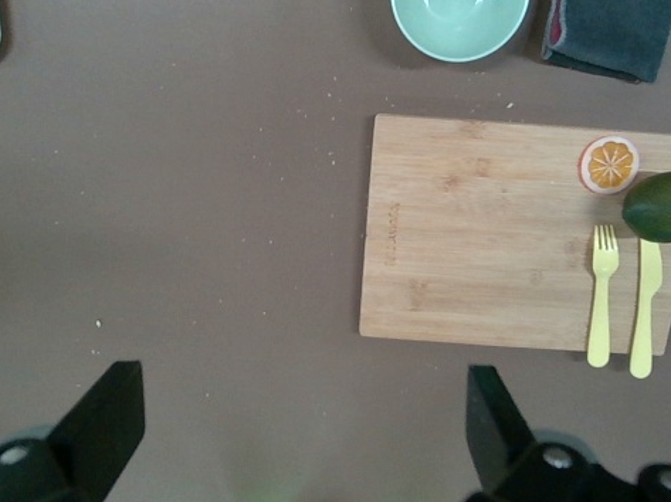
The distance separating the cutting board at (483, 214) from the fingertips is 418 mm.
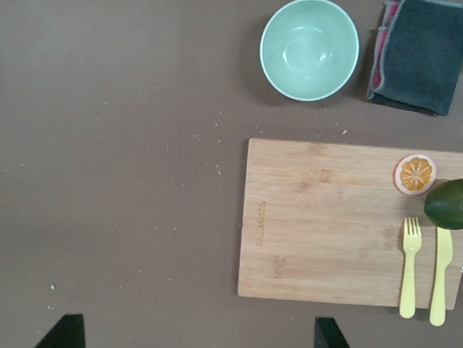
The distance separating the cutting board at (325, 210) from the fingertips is 418 mm.
